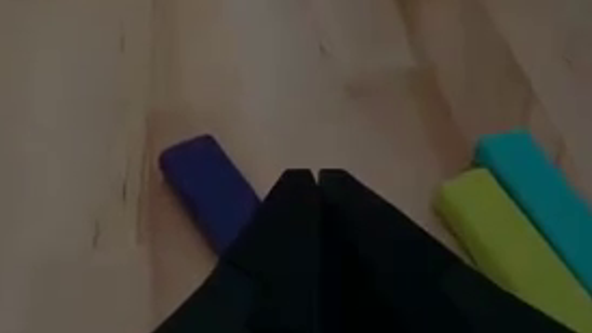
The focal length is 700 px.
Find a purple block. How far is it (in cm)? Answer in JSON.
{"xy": [206, 180], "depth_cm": 27.7}
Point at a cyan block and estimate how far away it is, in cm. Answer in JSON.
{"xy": [556, 210], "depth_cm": 26.6}
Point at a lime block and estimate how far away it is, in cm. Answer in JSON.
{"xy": [513, 251], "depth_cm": 25.3}
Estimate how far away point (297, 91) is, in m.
0.33
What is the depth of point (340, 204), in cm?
9.0
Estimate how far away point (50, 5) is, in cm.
37.9
